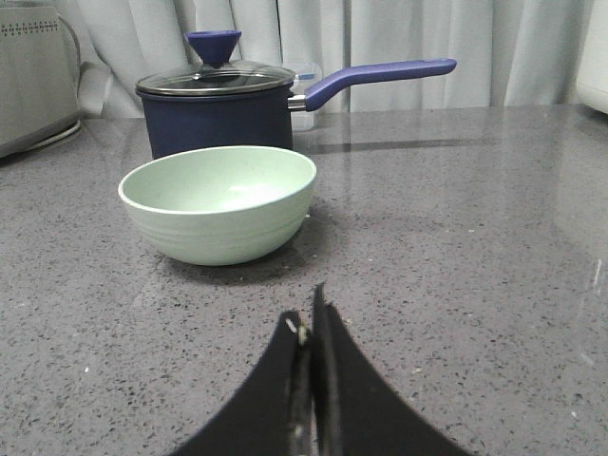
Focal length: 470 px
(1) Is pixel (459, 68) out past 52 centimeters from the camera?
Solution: Yes
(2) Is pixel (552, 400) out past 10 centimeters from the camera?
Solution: Yes
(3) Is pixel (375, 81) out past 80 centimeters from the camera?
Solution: No
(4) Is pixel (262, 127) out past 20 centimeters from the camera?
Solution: Yes
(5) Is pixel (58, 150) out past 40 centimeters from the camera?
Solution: Yes
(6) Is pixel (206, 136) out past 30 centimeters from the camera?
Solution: Yes
